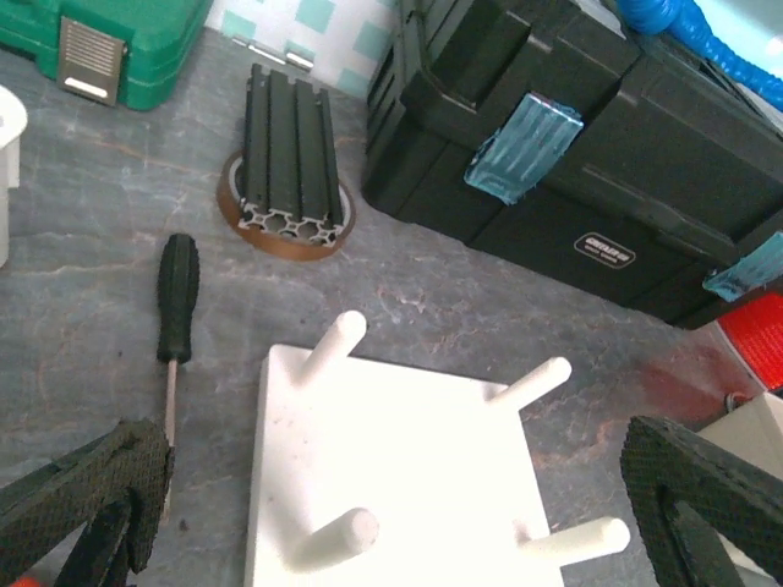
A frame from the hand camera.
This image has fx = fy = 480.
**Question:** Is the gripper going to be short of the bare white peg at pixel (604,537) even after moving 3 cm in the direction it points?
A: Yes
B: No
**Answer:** A: Yes

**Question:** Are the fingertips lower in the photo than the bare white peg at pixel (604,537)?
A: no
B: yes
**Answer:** A: no

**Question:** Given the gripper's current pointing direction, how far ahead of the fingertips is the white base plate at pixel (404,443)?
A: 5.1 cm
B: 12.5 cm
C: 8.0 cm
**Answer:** B: 12.5 cm

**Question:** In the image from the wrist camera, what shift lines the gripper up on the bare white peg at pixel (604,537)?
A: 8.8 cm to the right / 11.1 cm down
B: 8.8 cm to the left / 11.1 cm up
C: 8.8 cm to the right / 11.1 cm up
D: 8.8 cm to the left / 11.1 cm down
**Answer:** A: 8.8 cm to the right / 11.1 cm down

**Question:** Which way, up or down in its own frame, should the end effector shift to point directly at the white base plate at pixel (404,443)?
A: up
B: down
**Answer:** B: down

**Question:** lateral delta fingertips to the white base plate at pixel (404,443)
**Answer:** 0.1 cm to the right

